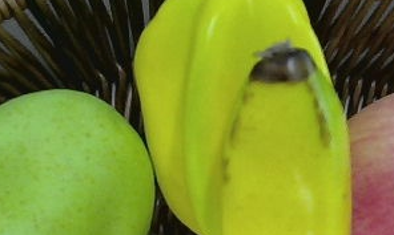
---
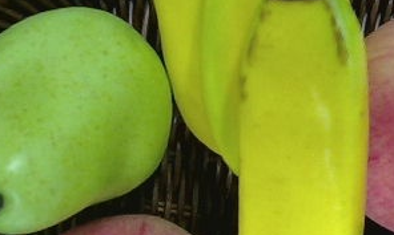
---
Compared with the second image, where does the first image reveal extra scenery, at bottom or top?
Top.
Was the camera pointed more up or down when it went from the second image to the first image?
Up.
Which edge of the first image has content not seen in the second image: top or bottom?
Top.
